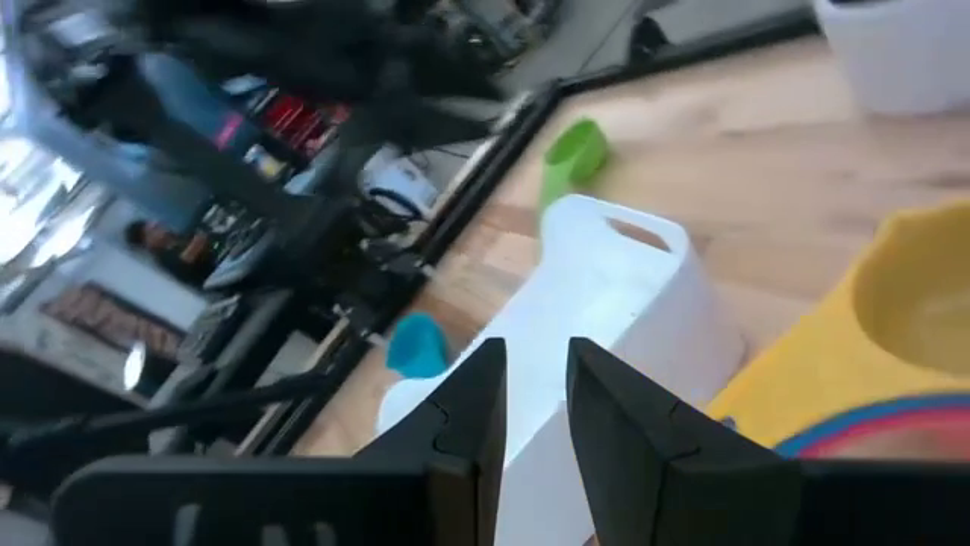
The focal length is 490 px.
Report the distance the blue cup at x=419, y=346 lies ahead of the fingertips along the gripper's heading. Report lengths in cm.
32.8 cm

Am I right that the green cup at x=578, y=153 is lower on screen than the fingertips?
No

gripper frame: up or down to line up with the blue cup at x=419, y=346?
Down

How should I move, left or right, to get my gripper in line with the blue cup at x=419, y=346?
Left

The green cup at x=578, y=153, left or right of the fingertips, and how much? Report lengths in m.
0.073 m right

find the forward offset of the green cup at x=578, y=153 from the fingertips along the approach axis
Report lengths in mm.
394 mm

